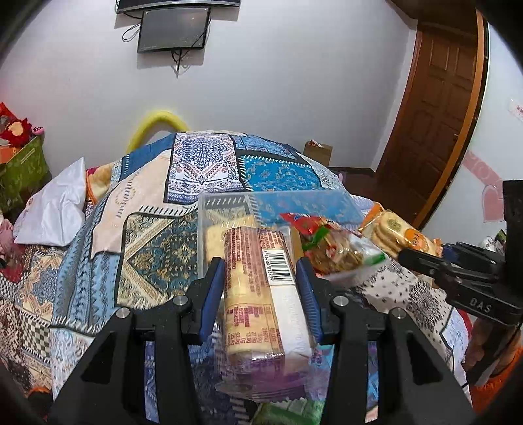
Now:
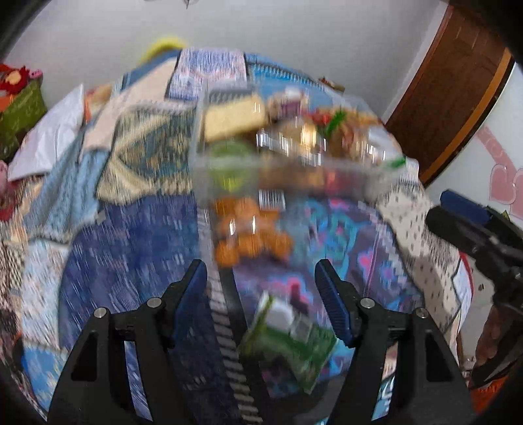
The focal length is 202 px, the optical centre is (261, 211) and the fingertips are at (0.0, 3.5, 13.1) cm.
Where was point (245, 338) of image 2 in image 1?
[256, 413]
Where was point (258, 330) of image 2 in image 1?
[265, 408]
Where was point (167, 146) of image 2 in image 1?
[173, 255]
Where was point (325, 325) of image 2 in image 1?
[316, 397]
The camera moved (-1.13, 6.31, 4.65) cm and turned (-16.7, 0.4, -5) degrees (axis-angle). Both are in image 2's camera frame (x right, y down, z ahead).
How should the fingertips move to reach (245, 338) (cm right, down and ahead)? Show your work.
Same point in image 1: (256, 413)
Lens distortion: too large to triangulate
Depth: about 13.6 cm
Right of the camera: about -1.3 cm
Down from the camera: about 10.0 cm
Offset = (right, down, depth) - fingertips = (-1.3, 10.0, 13.6) - (0.0, 3.5, 13.1) = (-1.3, 6.5, 0.5) cm
If I closed now, would that point be between the fingertips? no
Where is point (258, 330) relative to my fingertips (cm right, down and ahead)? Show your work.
Same point in image 1: (265, 408)
Lens distortion: too large to triangulate
Depth: about 14.1 cm
Right of the camera: about -0.3 cm
Down from the camera: about 9.6 cm
Offset = (right, down, depth) - fingertips = (-0.3, 9.6, 14.1) - (0.0, 3.5, 13.1) = (-0.3, 6.1, 1.0) cm
If I closed now, would that point be between the fingertips? no
